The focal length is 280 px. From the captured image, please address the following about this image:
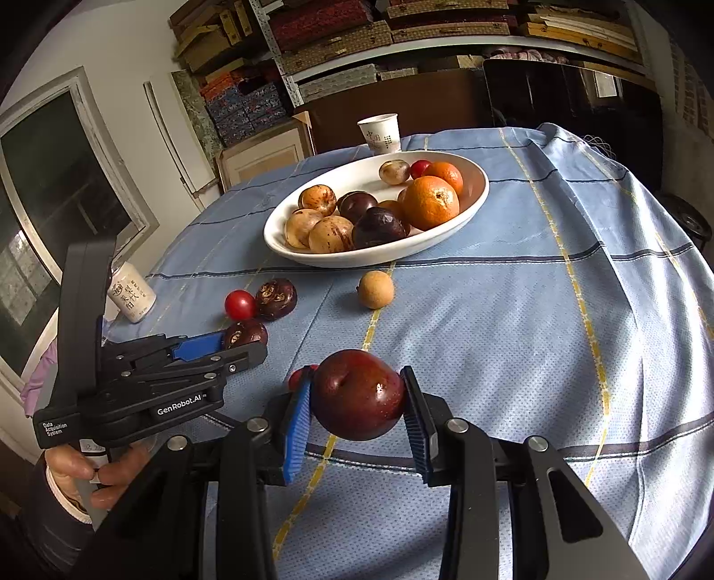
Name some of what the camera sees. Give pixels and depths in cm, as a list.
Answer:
- dark red plum (357, 395): 10.2 cm
- white can (132, 292): 30.9 cm

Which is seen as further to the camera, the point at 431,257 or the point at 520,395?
the point at 431,257

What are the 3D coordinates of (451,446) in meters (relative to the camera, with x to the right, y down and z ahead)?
(0.028, 0.044, 0.073)

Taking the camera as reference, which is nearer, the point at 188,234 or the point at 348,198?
the point at 348,198

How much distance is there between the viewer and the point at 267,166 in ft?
4.249

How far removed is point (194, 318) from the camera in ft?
0.931

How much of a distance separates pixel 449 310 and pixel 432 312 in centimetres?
1.2

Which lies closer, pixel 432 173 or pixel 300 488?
pixel 300 488

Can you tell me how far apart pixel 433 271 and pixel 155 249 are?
4.804 ft

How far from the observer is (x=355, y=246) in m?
0.224

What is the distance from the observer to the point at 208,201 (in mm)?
1405

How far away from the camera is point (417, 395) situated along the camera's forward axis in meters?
0.099

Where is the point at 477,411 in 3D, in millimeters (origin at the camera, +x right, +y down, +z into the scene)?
(66, 59, 134)

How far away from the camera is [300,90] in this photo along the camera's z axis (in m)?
1.070

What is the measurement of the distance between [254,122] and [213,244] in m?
1.326

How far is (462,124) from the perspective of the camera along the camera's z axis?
96.6cm

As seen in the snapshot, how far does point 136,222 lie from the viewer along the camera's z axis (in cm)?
105.4

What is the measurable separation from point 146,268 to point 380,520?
1.488 metres
